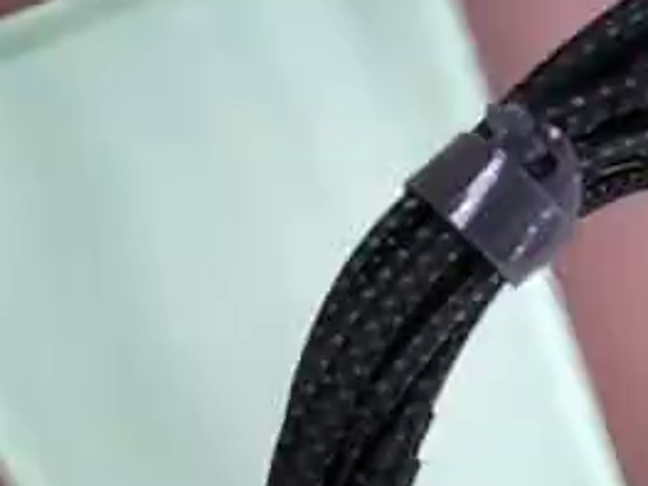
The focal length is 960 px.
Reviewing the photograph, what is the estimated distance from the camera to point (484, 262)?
0.129m

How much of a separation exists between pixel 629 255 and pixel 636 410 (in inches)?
3.38

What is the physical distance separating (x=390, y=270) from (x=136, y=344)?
0.304 m

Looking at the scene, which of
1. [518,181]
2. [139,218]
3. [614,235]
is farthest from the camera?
[614,235]

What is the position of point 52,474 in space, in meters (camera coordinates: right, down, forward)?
(-0.117, 0.101, 0.417)

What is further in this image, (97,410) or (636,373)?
(636,373)

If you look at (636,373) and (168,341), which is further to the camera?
(636,373)

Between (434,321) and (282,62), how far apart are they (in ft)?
0.991

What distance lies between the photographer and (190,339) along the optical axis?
1.400ft

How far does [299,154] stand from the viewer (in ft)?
1.402

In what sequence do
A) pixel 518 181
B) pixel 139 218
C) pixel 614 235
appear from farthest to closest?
pixel 614 235
pixel 139 218
pixel 518 181

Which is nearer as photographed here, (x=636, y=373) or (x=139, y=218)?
(x=139, y=218)

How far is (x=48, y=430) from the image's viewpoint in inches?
16.29

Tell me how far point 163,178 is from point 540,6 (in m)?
0.192

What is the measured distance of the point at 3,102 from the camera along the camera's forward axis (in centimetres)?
39.0

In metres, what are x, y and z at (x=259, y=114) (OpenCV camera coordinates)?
(-0.027, -0.055, 0.420)

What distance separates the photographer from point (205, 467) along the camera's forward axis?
0.437m

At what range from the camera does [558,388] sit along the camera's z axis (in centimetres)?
47.1

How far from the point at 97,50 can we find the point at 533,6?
0.198m

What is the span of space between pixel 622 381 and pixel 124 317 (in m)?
0.254

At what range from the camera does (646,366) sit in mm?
491

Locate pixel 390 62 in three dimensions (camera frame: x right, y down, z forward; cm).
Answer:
(3.0, -8.0, 43.1)

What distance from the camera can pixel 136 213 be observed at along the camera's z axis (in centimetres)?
41.2
